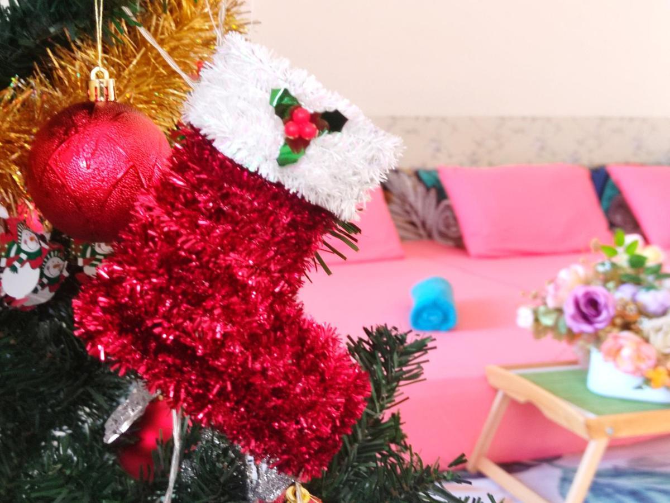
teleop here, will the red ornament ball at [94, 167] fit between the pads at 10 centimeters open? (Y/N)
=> Y
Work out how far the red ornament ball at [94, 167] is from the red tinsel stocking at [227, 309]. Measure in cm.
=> About 12.0 centimeters.
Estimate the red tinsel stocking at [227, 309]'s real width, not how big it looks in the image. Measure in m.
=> Approximately 0.145 meters.
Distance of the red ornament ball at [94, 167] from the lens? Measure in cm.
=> Around 57.2 centimeters.
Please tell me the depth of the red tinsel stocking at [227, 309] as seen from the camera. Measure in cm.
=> It's 54.2 centimeters away.
